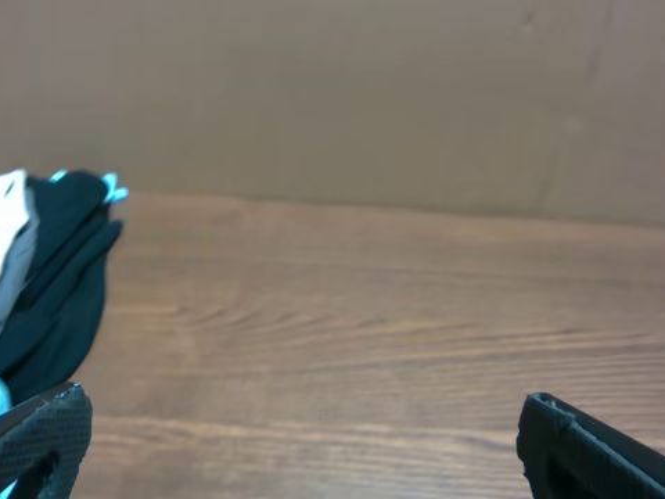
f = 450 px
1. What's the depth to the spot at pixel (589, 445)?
~7.6cm
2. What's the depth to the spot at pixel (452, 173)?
~63.6cm
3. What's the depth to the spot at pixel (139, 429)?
~27.7cm
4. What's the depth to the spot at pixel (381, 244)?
~53.9cm
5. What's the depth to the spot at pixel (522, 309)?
~45.3cm
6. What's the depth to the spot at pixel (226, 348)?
~35.2cm
